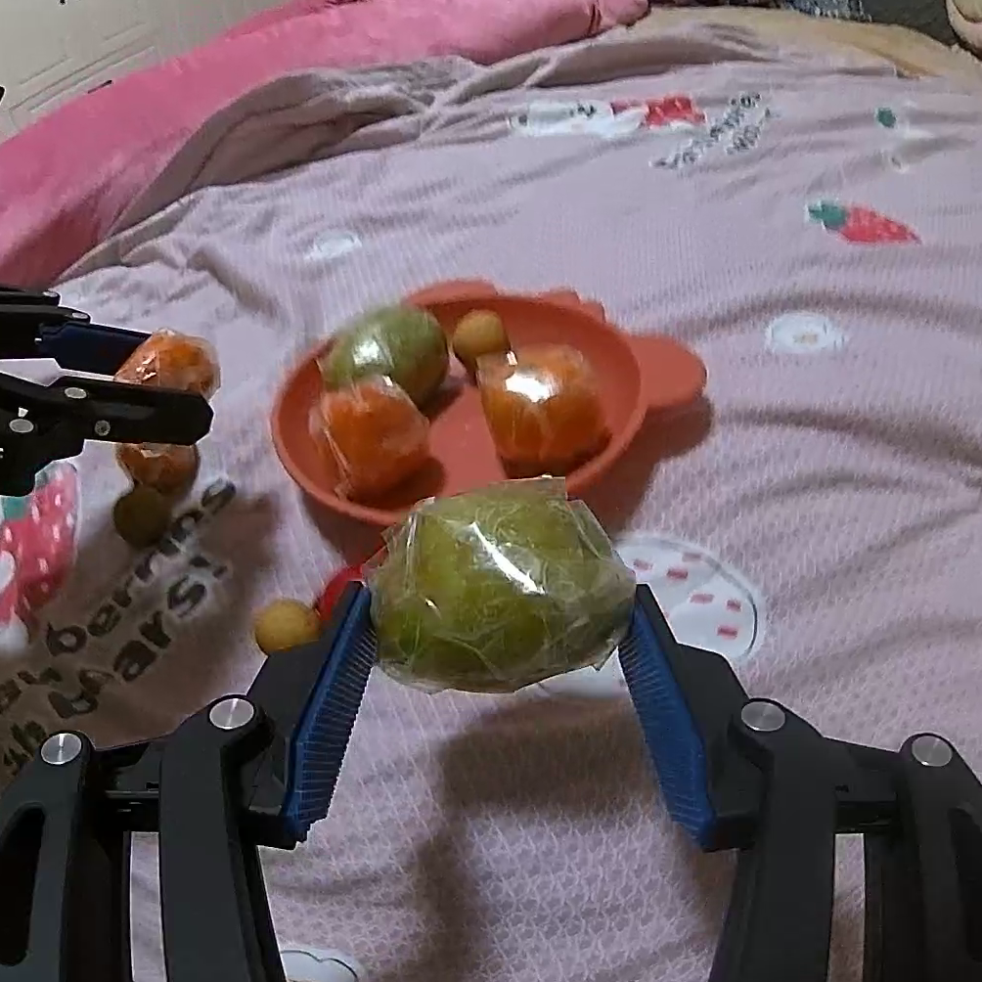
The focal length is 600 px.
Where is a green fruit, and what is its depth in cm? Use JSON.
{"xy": [396, 342], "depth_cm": 23.5}
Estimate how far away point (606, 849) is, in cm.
12.3
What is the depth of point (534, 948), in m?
0.109
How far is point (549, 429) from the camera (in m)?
0.192
